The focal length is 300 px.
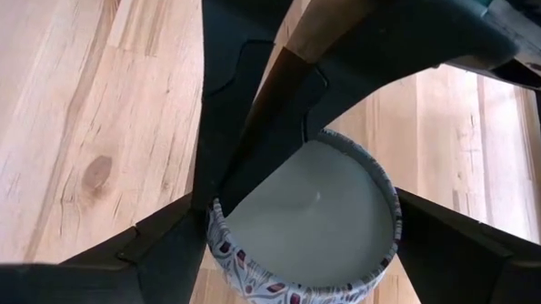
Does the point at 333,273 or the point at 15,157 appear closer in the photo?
the point at 333,273

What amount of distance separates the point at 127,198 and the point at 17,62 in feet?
0.450

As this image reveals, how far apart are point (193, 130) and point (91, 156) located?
0.079 m

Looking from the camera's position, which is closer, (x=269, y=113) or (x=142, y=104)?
(x=269, y=113)

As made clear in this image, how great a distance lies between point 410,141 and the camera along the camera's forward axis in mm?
307

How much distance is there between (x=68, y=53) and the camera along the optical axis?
0.241 metres

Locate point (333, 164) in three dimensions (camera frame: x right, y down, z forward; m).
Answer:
(0.022, 0.004, 0.102)

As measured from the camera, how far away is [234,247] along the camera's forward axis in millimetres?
78

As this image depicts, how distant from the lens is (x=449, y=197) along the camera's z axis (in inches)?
11.94

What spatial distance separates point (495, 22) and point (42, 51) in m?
0.296

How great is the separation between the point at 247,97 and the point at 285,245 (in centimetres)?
4.5

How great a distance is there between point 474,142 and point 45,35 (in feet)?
1.420

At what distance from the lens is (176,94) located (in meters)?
0.256

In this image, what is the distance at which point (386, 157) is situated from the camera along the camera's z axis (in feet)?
0.967

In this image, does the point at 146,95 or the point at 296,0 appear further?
the point at 296,0

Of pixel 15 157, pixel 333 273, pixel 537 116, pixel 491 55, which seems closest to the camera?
pixel 491 55

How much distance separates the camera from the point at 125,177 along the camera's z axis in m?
0.231

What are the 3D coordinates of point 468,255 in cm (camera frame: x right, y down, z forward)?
(4.5, 2.4, 6.7)

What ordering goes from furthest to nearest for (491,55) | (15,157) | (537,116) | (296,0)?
(537,116)
(296,0)
(15,157)
(491,55)

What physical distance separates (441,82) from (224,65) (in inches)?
13.86

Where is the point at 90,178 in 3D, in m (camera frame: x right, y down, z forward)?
(-0.136, 0.020, 0.224)

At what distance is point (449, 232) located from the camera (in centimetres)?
7.2

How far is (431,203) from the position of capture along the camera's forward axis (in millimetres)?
90
